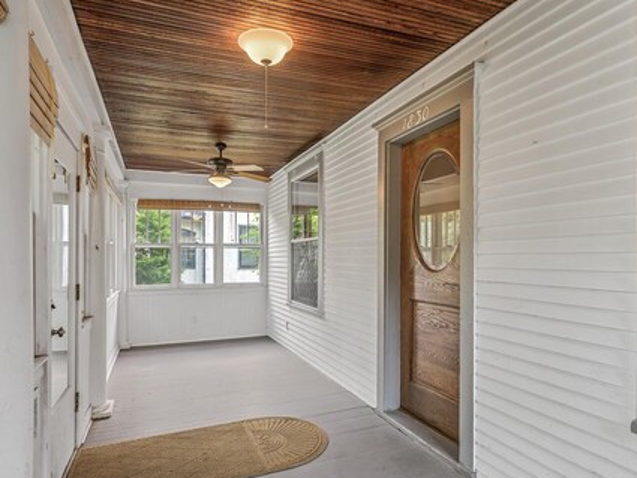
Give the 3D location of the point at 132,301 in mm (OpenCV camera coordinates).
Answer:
(-2741, 951, 6361)

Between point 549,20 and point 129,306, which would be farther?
point 129,306

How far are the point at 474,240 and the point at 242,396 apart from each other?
8.94ft

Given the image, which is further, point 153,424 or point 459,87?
point 153,424

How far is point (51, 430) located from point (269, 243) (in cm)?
487

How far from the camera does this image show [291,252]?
19.6 ft

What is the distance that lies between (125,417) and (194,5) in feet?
10.3

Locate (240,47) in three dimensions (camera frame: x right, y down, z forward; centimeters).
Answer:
(-49, -121, 280)

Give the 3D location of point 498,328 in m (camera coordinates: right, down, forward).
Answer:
(1.01, 0.51, 2.31)

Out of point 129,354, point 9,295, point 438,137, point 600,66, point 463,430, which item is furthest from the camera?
point 129,354

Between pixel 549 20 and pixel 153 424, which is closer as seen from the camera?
pixel 549 20

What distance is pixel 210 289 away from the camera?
6.78 m

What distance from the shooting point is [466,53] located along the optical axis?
8.71ft

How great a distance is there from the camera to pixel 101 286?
11.9ft

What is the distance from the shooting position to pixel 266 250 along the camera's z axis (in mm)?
7115

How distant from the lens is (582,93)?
1.92m

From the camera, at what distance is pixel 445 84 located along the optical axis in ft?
9.22

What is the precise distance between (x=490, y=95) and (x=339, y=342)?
2850mm

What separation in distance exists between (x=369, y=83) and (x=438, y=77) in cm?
61

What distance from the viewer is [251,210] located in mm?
7072

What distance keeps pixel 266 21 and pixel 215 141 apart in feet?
8.64

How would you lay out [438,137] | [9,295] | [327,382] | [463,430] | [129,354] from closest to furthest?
[9,295] → [463,430] → [438,137] → [327,382] → [129,354]

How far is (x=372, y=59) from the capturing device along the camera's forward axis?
2958mm
